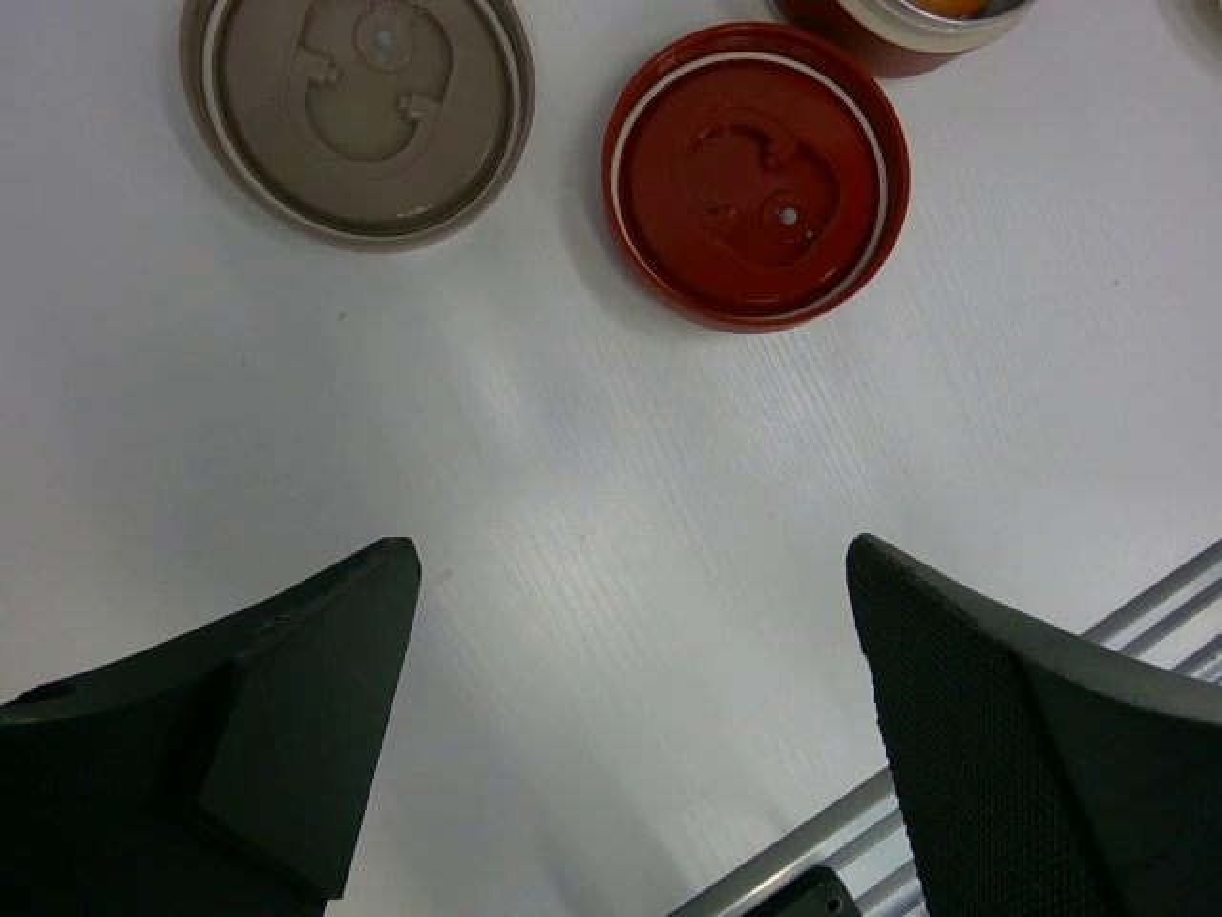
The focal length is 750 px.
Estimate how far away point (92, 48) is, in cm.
24.8
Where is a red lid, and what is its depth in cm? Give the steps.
Position in the image: (757, 153)
Opposite edges: (604, 176), (907, 176)
Size in pixels = 907 - 604 = 303 px
True size: about 11.6 cm
Distance = focal length * true size / size in pixels = 750 * 11.6 / 303 = 28.7 cm
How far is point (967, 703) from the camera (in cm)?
9.6
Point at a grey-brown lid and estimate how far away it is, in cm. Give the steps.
Position in the image: (371, 119)
Opposite edges: (197, 124), (527, 124)
Size in pixels = 527 - 197 = 330 px
True size: about 11.3 cm
Distance = focal length * true size / size in pixels = 750 * 11.3 / 330 = 25.7 cm
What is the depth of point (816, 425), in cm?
33.0
